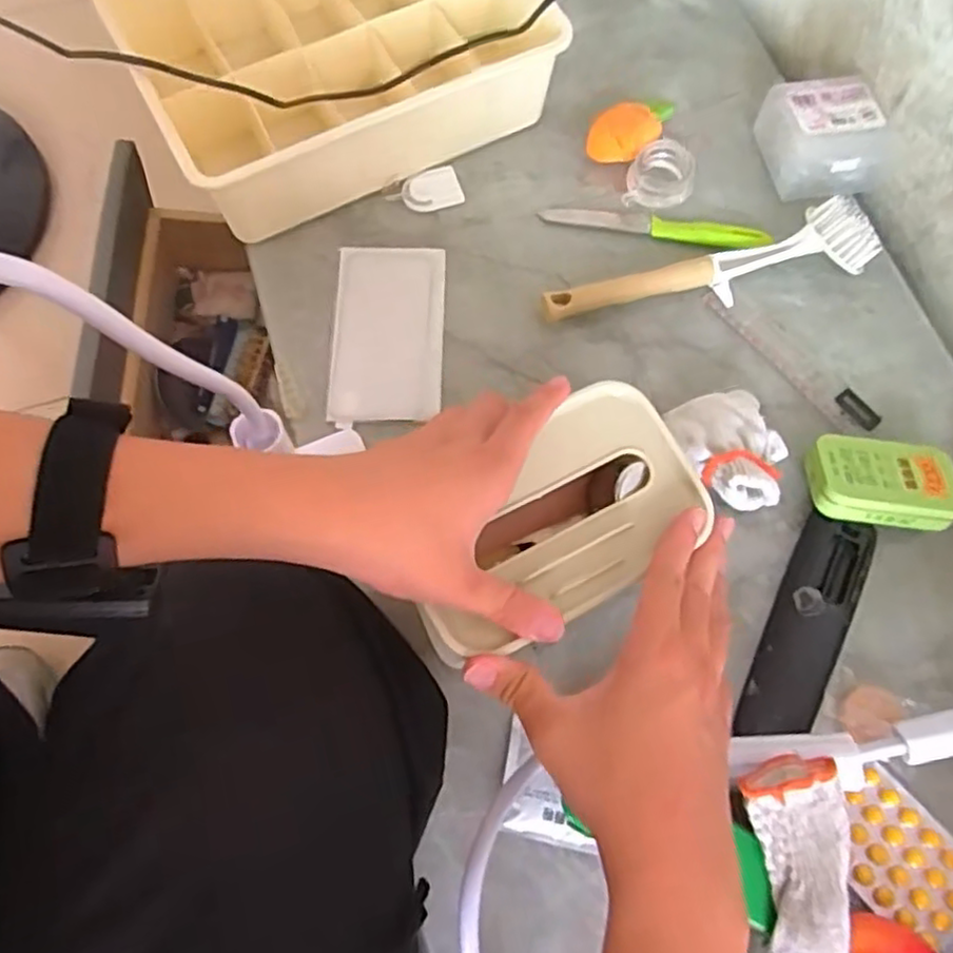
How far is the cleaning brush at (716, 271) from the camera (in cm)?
53.8
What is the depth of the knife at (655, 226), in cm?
56.8
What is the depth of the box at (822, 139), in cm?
57.0
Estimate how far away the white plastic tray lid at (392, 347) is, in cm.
53.9
